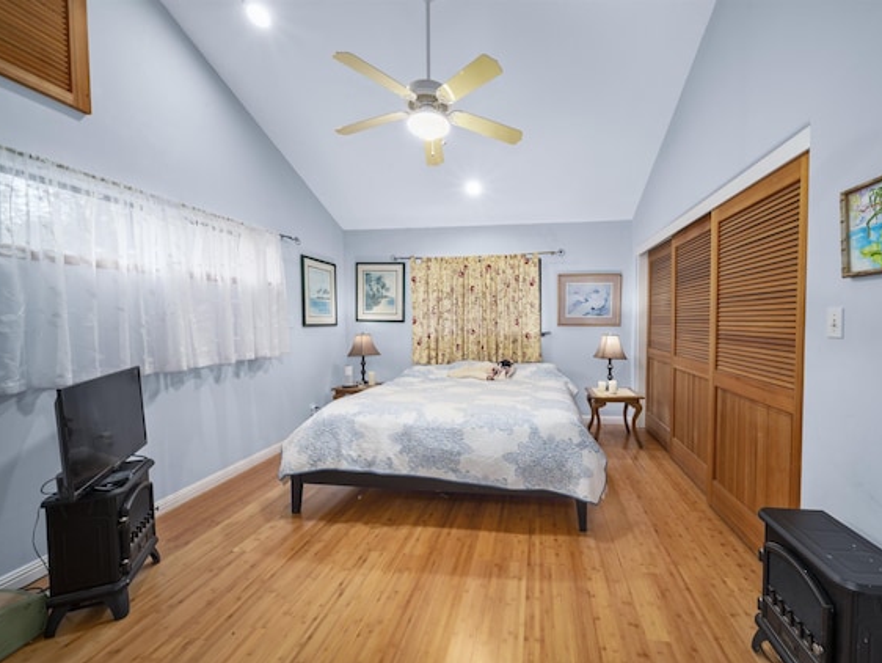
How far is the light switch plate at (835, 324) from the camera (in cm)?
143.4
